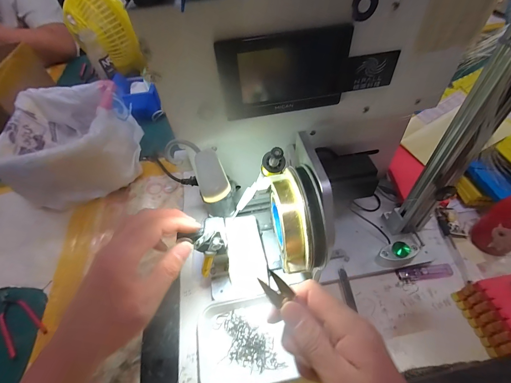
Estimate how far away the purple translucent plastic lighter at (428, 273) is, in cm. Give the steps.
Edges: (397, 276), (452, 269)
Actual size ≈ 8.5 cm
Apparent size = √((452 - 397)² + (276 - 269)²) = 55 px
Focal length ≈ 260 px
Distance = focal length · actual size / apparent size = 260 · 8.5 / 55 = 40.2 cm
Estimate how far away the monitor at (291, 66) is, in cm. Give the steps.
Edges: (218, 74), (348, 56)
Actual size ≈ 14.2 cm
Apparent size = √((348 - 218)² + (74 - 56)²) = 131 px
Distance = focal length · actual size / apparent size = 260 · 14.2 / 131 = 28.2 cm
